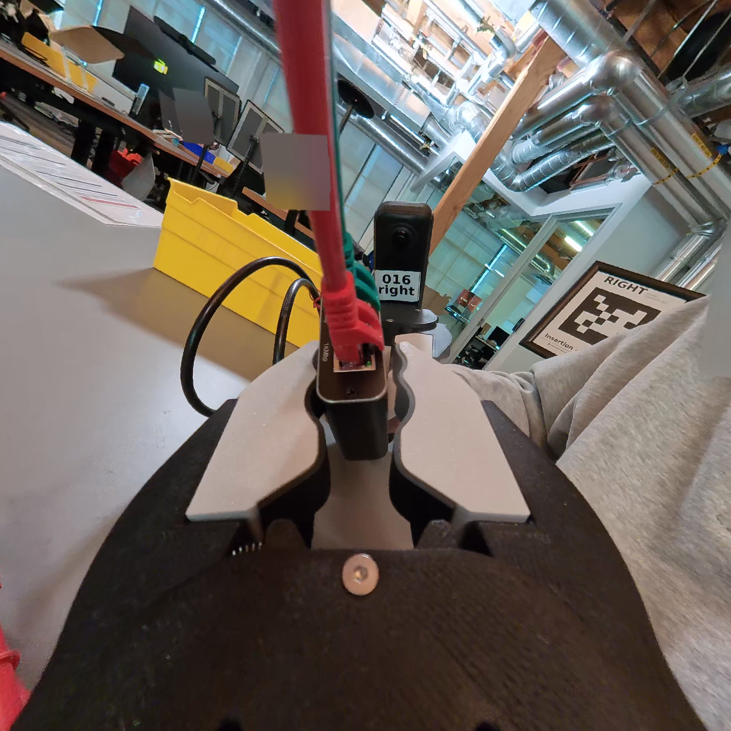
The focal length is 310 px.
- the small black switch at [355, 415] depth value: 10.3 centimetres
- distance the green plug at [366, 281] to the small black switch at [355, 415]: 4.5 centimetres
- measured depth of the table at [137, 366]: 22.0 centimetres
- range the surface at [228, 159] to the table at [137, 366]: 563.1 centimetres
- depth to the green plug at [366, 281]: 10.2 centimetres
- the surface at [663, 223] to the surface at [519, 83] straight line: 165.8 centimetres
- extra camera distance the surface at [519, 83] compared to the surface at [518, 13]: 47.3 centimetres
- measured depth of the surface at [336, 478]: 24.1 centimetres
